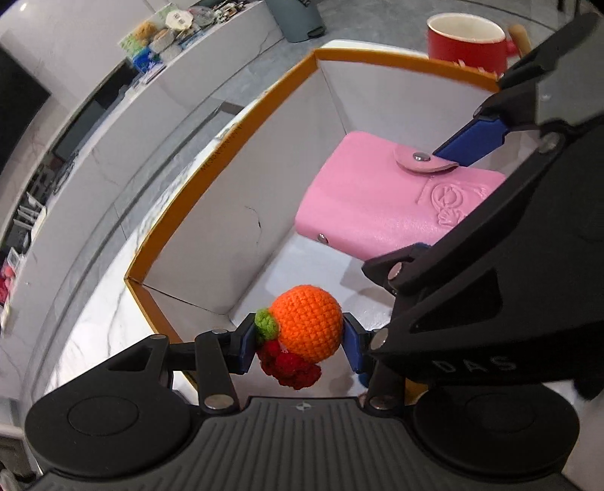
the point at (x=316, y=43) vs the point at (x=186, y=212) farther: the point at (x=316, y=43)
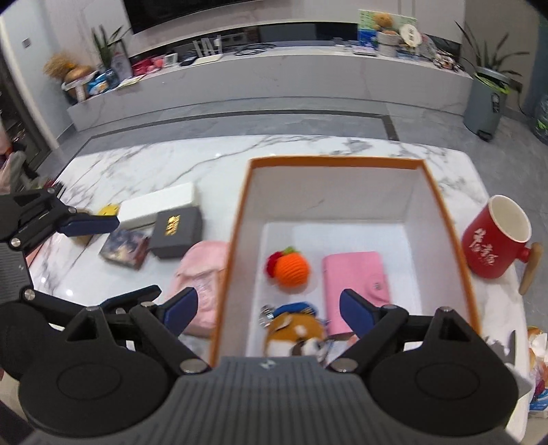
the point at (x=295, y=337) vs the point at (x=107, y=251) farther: the point at (x=107, y=251)
